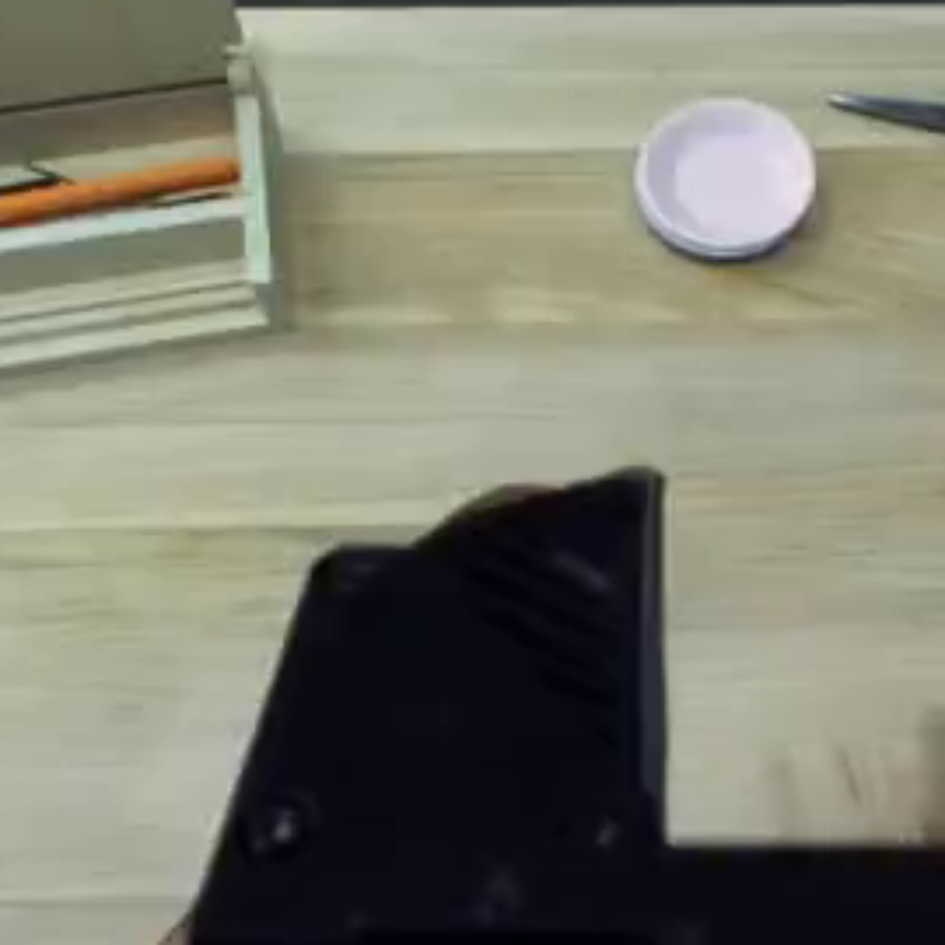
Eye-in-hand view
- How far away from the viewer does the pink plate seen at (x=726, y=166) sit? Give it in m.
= 0.587
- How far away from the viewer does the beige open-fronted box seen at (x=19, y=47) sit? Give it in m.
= 0.529
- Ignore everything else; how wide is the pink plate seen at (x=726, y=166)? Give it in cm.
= 8.0
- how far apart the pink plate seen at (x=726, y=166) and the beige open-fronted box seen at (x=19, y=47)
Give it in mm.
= 304
